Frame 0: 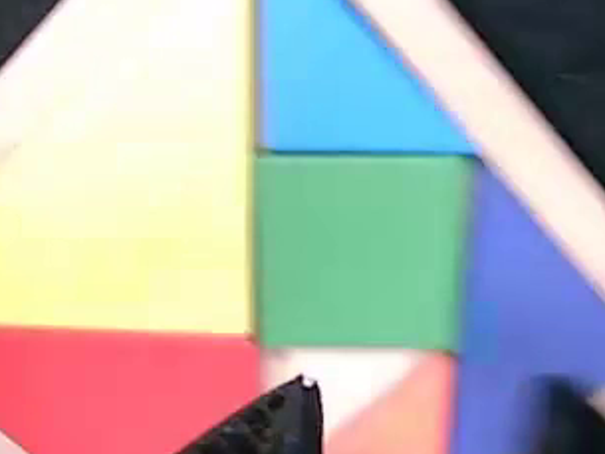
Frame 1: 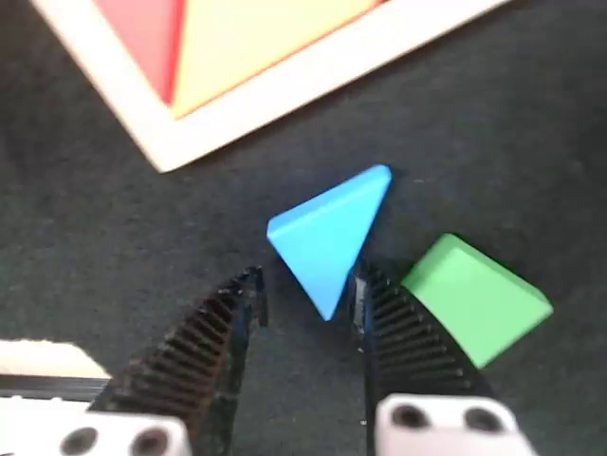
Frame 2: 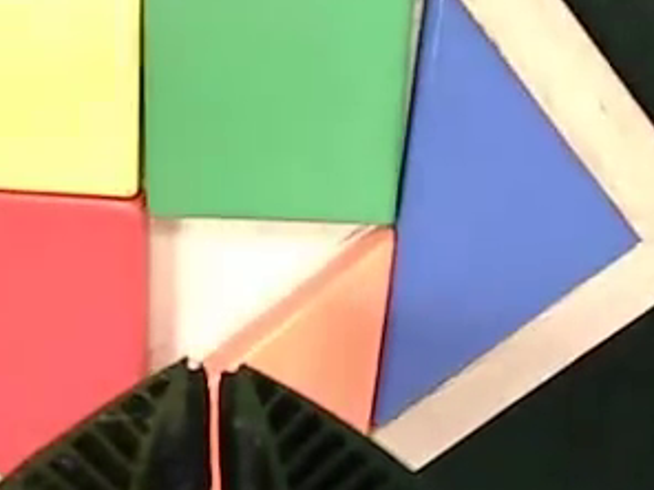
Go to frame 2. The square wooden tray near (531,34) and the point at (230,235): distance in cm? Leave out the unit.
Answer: 5.1
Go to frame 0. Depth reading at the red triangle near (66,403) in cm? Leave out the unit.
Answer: 17.2
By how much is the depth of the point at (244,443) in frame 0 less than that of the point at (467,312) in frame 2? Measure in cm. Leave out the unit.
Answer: 3.4
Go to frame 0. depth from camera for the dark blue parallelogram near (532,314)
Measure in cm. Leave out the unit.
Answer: 15.3
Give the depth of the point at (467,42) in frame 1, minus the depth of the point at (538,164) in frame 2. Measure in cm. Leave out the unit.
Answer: -4.8
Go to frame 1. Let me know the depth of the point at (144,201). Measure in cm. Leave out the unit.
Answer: 11.7
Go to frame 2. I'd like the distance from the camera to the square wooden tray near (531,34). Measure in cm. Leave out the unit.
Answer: 13.7
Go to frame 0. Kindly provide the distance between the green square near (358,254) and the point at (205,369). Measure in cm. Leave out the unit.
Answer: 3.8
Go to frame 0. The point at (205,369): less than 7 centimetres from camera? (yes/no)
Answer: No
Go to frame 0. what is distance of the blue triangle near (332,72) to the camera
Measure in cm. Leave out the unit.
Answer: 14.7
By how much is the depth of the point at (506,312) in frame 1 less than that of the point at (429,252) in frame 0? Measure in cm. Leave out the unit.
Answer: 3.0
